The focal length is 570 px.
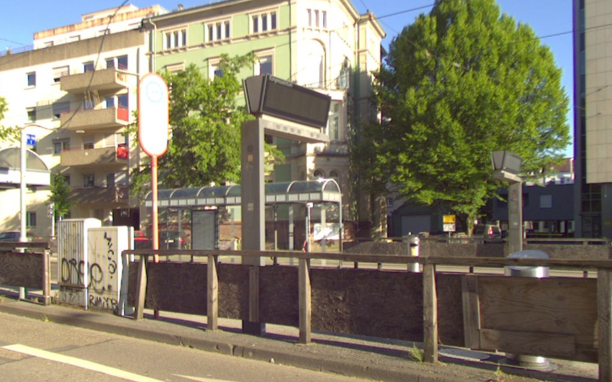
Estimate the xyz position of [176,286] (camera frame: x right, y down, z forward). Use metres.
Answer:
(-1.78, 1.28, 7.67)

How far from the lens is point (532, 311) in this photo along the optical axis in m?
5.33

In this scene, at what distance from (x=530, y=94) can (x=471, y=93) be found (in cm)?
571

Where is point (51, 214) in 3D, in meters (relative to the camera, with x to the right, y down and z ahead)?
(-16.64, 1.42, 35.32)

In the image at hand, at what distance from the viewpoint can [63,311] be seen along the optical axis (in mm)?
8683

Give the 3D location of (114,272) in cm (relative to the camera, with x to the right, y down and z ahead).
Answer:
(-293, 121, 836)

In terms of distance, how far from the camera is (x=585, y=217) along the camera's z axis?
1964 inches

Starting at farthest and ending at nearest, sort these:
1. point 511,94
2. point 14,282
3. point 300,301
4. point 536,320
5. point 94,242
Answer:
point 511,94 → point 14,282 → point 94,242 → point 300,301 → point 536,320

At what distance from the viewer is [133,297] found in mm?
8216

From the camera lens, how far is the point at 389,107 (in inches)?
1334

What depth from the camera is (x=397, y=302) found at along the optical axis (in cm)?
596

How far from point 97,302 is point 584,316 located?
6.52 m

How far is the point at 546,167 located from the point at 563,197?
35.8m

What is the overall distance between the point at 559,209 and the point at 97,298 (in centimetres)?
6777

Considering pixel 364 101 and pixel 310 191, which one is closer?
pixel 310 191

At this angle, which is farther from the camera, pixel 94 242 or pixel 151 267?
pixel 94 242

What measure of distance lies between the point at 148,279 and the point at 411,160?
78.1ft

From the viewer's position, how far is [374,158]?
111 ft

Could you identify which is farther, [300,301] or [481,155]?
[481,155]

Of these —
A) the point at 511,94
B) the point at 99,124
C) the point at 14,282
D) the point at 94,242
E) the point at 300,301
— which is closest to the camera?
the point at 300,301

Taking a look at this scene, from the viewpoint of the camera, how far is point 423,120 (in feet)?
102

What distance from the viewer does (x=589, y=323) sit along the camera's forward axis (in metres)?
5.08

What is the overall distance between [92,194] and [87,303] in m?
32.7
